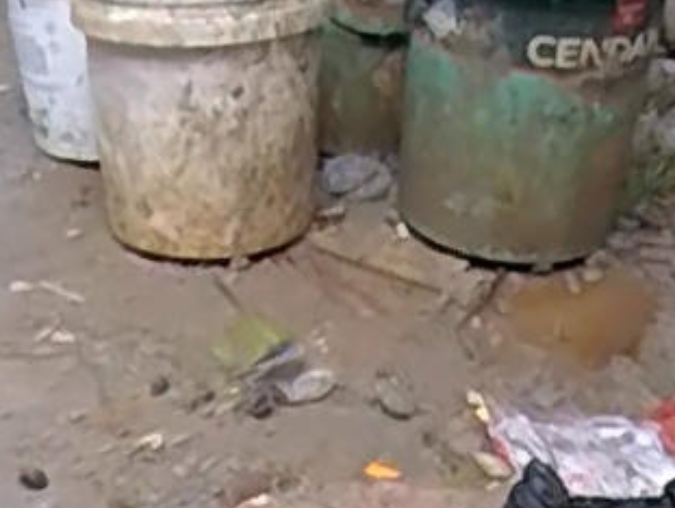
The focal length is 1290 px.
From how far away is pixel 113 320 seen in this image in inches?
57.16

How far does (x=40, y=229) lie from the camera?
5.383ft

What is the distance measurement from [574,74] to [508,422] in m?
0.403

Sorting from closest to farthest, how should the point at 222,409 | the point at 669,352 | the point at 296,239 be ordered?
the point at 222,409
the point at 669,352
the point at 296,239

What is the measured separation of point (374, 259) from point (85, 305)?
1.205ft

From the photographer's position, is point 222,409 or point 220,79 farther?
point 220,79

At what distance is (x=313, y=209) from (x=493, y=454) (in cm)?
48.6

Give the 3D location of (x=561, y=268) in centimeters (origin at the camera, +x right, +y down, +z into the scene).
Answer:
(27.0, 1.6, 160.2)

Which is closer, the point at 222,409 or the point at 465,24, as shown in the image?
the point at 222,409

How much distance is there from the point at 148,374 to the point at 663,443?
1.699ft

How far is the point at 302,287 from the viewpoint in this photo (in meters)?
1.536

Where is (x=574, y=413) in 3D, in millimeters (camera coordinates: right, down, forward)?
(237, 160, 1341)

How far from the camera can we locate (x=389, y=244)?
1.636 metres

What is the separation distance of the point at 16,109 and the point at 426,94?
812 mm

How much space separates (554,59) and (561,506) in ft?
1.805

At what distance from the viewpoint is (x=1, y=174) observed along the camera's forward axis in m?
1.811

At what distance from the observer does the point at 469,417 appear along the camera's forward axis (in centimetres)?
131.6

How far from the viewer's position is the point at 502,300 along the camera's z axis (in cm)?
154.4

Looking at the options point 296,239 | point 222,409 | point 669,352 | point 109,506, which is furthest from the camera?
point 296,239

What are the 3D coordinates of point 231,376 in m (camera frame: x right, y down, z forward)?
(-0.111, 0.127, 1.338)

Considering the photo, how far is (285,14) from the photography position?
1440 mm

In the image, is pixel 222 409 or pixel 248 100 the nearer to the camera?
pixel 222 409

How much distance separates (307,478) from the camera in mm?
1200
